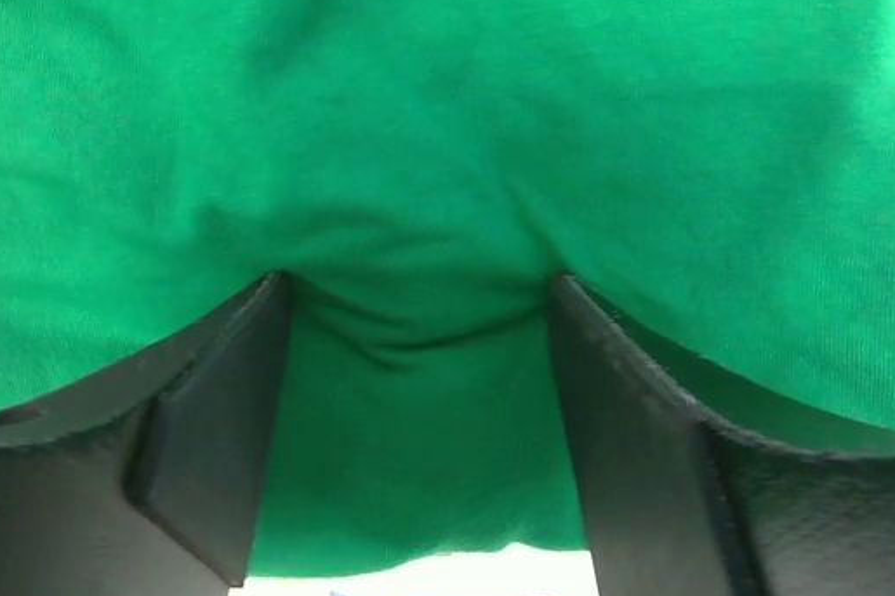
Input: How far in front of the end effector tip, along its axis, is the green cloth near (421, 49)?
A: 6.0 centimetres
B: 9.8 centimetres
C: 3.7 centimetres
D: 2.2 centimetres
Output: D
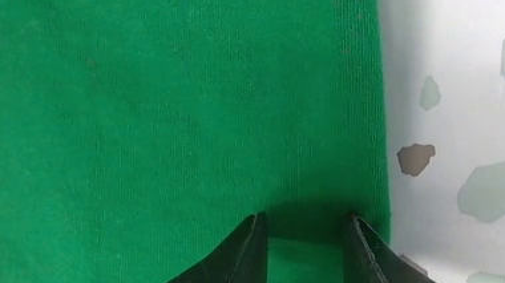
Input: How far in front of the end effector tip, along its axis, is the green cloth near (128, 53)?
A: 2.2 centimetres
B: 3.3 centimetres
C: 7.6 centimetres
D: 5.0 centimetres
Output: B
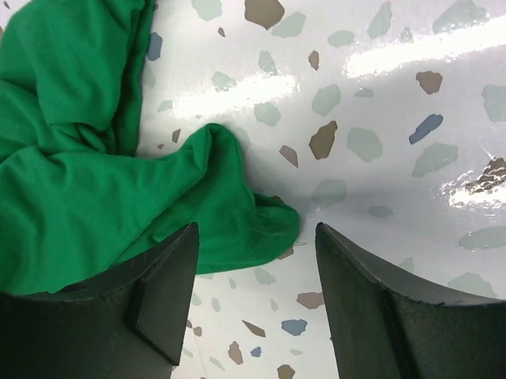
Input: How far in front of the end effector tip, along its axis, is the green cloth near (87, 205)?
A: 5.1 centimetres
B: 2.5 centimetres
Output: B
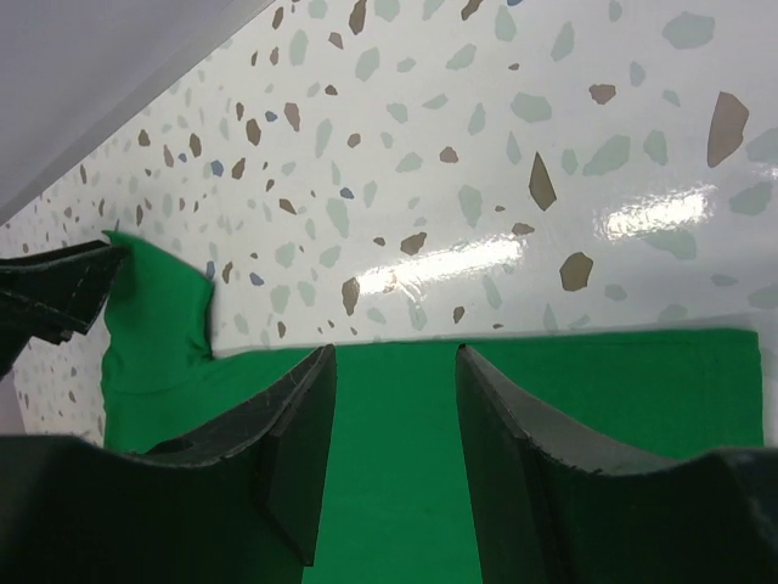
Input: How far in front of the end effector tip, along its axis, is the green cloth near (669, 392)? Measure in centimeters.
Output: 2.0 centimetres
